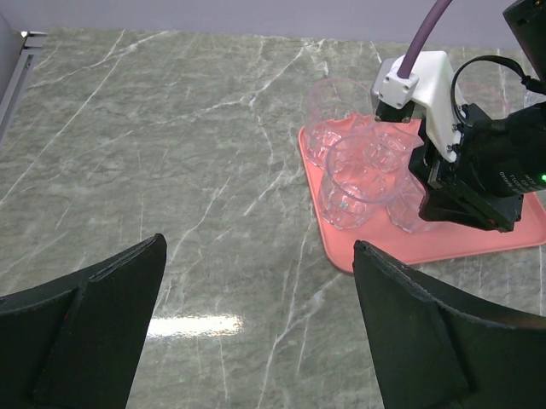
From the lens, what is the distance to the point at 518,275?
406 millimetres

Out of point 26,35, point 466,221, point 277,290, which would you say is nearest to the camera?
point 466,221

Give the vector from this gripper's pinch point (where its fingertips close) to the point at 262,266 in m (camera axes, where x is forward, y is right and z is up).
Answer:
(0.235, -0.005, -0.051)

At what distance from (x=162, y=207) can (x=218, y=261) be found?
0.322 ft

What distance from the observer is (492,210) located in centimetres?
26.1

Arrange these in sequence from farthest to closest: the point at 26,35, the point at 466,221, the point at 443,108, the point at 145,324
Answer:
the point at 26,35
the point at 466,221
the point at 443,108
the point at 145,324

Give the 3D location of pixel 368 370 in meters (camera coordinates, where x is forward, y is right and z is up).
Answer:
(0.344, 0.101, -0.170)

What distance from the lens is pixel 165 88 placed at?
0.494 meters

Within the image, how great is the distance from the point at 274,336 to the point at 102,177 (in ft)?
0.934

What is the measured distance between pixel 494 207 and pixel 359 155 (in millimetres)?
220

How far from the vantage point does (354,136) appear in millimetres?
475

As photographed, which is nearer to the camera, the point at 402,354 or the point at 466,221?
the point at 402,354

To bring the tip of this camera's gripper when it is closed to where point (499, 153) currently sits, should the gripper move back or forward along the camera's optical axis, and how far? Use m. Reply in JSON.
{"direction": "forward", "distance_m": 0.092}

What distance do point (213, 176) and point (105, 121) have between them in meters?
0.175

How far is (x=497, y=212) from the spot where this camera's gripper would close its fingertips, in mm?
215

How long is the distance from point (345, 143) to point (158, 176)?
255mm

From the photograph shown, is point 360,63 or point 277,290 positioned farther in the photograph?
point 360,63

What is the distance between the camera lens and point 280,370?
1.106 feet

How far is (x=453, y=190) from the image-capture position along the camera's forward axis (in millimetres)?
261

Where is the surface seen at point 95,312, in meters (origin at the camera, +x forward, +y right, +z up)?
(0.092, -0.049, -0.029)

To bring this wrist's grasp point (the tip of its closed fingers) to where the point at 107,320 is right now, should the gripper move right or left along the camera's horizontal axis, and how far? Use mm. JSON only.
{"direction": "left", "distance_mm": 43}

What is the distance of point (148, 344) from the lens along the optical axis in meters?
0.337

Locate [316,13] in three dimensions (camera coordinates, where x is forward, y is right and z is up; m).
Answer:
(0.543, 0.073, 0.318)

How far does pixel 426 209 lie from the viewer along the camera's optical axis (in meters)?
0.322

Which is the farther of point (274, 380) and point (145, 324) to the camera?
point (274, 380)

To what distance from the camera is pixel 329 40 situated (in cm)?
57.5

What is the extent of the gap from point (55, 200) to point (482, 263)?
0.528 meters
